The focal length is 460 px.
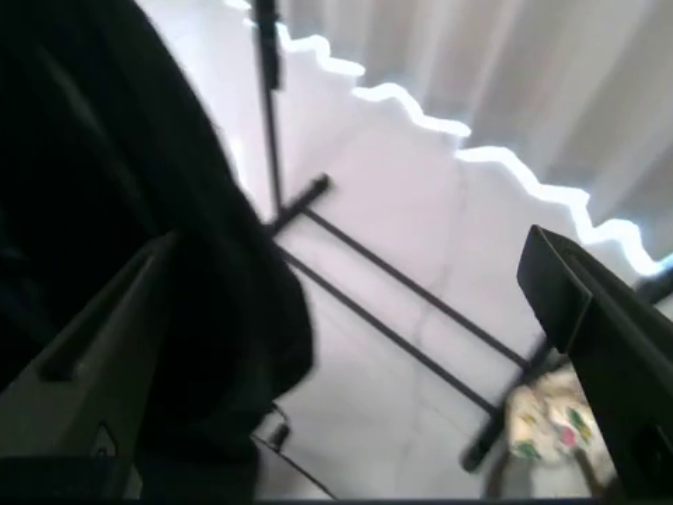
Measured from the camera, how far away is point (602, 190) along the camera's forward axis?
3.956ft

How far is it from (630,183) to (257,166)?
973 mm

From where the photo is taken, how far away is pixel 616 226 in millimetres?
1239

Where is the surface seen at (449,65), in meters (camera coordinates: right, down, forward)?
(0.314, -0.524, 1.274)

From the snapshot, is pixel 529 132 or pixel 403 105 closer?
pixel 529 132

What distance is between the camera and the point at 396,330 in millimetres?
1104

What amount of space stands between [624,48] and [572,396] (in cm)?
77.5

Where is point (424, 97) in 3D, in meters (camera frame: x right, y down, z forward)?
(0.267, -0.475, 1.397)

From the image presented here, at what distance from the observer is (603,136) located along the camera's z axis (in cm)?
111.8

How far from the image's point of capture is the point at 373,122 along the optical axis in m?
1.43

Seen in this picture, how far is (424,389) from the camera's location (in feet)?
3.40

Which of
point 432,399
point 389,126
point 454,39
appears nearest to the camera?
point 432,399

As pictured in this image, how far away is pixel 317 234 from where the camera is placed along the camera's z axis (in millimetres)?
1223

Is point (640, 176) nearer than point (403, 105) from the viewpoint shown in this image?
Yes

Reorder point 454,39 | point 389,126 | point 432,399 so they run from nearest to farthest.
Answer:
point 432,399
point 454,39
point 389,126

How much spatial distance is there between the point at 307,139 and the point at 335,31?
0.39m

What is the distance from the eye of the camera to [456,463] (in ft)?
3.16

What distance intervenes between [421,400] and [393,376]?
80 millimetres

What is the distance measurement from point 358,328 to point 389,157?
21.64 inches

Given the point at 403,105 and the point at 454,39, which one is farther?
the point at 403,105

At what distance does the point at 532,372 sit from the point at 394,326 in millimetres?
321

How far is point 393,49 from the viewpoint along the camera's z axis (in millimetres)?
1387

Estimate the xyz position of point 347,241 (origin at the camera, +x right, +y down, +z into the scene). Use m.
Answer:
(0.027, -0.029, 1.216)
